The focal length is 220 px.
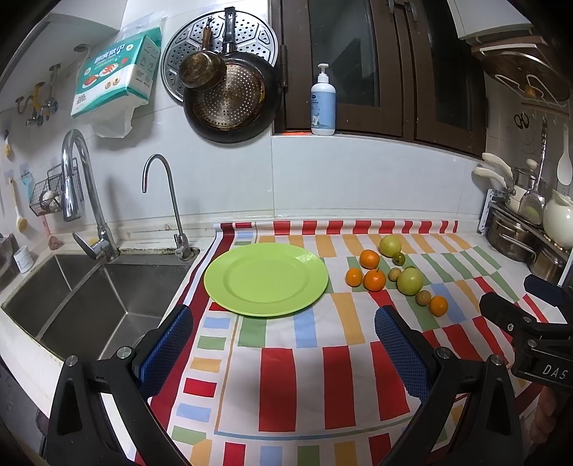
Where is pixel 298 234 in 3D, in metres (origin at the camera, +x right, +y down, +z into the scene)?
(0.038, -0.024, 0.564)

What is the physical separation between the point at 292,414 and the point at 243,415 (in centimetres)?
5.4

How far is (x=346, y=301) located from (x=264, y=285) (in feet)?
0.475

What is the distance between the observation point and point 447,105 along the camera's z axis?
0.451 meters

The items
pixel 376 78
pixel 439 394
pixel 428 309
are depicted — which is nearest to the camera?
pixel 439 394

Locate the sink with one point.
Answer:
[90, 298]

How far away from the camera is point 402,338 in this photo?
3.02 inches

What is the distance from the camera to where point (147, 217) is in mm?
563

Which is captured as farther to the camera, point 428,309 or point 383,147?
point 383,147

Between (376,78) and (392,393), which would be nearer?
(392,393)

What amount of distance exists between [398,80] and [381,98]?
91 millimetres

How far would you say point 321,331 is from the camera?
0.295 meters

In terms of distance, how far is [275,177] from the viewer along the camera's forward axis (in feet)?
1.704

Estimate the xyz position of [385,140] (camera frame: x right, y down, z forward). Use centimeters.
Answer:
(25.6, -26.1, 47.2)

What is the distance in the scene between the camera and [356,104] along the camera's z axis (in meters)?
0.486

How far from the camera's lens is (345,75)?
451mm

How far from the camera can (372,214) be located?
1.837 feet

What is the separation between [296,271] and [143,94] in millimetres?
537
